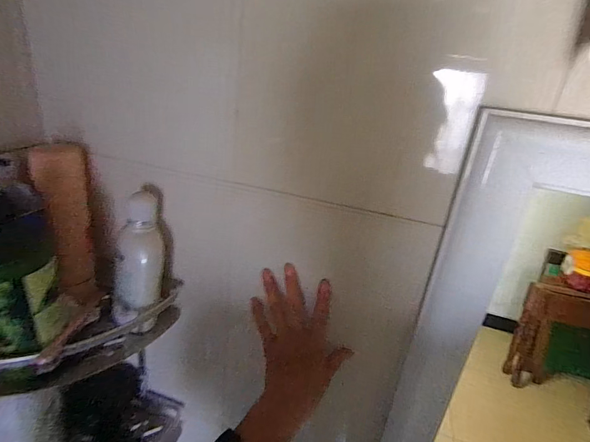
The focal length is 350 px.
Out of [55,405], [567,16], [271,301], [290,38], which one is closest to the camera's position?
[567,16]

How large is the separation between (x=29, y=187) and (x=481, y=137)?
0.494 meters

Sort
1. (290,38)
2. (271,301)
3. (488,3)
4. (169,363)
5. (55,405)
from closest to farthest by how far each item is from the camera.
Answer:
(488,3), (290,38), (271,301), (55,405), (169,363)

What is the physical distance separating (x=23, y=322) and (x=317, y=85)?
1.343 ft

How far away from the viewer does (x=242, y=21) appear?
1.131 feet

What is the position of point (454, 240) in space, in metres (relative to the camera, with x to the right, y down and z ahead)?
(0.162, 0.019, 0.363)

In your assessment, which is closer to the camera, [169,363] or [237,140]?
[237,140]

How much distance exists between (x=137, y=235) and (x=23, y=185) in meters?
0.137

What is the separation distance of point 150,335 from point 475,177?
43.9cm

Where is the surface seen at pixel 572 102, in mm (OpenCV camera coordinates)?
(237, -102, 298)

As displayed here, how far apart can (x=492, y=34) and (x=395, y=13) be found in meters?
0.098

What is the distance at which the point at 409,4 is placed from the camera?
1.143 ft

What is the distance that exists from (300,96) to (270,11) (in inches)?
3.73

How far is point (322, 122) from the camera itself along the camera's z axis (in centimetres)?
41.5

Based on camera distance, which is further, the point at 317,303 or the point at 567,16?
the point at 317,303

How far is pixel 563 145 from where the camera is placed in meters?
0.300

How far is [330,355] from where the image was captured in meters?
0.456

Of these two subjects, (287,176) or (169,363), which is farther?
(169,363)

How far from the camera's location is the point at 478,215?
0.346 meters

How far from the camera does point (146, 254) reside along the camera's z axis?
453 mm

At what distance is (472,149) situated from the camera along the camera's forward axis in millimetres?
325

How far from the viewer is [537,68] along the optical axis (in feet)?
0.986

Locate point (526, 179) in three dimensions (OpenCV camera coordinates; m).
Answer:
(0.209, -0.039, 0.320)
